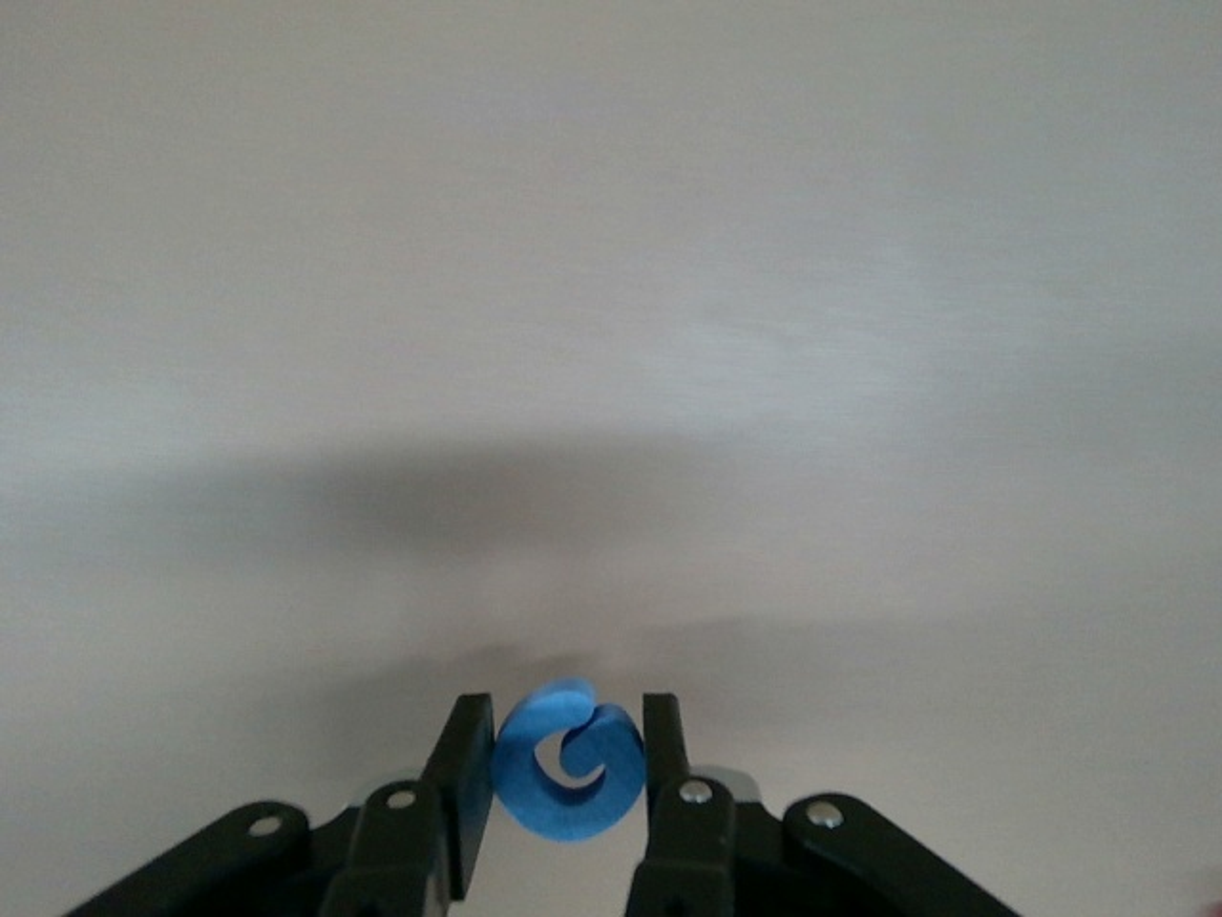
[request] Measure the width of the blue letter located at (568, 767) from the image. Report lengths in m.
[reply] 0.031 meters
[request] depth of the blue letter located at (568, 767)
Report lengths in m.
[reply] 0.149 meters
